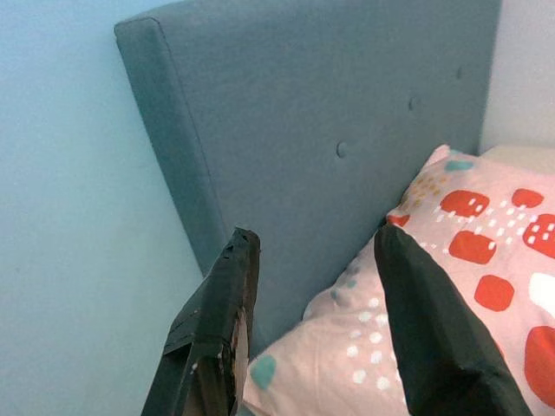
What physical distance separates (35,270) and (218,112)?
23.4cm

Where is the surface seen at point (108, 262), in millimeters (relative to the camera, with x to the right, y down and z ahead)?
(-192, 61, 392)

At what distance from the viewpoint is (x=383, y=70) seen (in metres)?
0.537

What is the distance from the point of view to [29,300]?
342 mm

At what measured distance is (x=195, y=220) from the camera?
1.378 ft

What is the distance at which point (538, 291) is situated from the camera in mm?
411

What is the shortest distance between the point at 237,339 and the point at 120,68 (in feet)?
1.183

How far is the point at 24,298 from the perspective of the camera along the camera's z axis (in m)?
0.338

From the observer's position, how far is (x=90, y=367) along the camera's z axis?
16.03 inches

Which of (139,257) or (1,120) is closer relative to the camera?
(1,120)

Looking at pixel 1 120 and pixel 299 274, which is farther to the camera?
pixel 299 274

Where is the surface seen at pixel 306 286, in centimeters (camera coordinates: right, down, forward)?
(3.6, 11.6, 52.2)

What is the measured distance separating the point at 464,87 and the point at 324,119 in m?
0.526

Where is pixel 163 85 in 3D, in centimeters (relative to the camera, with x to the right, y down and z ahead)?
(-10.8, -11.1, 32.3)

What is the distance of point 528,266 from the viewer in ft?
1.434

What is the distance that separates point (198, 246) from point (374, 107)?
331 millimetres

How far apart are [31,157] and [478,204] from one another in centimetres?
56.9

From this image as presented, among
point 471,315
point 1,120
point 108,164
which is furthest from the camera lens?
point 108,164

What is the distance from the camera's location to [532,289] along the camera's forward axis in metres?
0.413

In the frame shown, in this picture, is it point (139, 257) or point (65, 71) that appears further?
point (139, 257)

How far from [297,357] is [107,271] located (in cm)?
24.3

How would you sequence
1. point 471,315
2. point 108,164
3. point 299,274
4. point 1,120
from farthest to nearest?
1. point 299,274
2. point 108,164
3. point 1,120
4. point 471,315

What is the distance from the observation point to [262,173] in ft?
1.329
